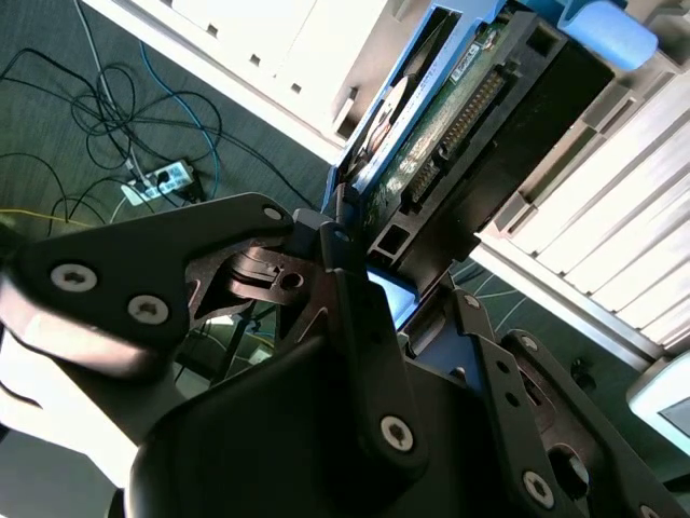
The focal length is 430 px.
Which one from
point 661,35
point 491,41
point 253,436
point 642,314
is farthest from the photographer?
point 642,314

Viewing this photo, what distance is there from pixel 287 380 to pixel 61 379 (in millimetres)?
35

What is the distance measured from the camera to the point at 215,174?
51.84 inches

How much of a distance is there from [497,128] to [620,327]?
1.494 feet

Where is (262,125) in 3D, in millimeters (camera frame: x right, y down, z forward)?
(-234, -378, 1229)

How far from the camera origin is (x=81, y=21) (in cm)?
111.6

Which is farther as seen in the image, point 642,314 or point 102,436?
point 642,314

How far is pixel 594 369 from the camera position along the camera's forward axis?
157.3 centimetres

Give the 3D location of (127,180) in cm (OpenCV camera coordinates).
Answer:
(-68.4, -24.1, 134.2)

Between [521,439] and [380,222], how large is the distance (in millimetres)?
75

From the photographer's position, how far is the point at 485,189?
121mm

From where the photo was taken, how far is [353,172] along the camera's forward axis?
0.194 m

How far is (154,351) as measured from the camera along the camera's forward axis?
65mm

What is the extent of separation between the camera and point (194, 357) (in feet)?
5.635

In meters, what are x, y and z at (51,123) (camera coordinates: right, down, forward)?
(-0.876, -0.399, 1.263)

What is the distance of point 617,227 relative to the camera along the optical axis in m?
0.405

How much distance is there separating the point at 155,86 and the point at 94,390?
132.7 cm

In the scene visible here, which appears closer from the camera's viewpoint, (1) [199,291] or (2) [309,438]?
(2) [309,438]

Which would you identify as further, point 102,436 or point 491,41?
point 491,41

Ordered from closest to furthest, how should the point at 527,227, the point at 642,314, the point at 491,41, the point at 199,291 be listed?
the point at 199,291
the point at 491,41
the point at 527,227
the point at 642,314

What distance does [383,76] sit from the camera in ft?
1.135

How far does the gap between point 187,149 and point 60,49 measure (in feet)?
1.341
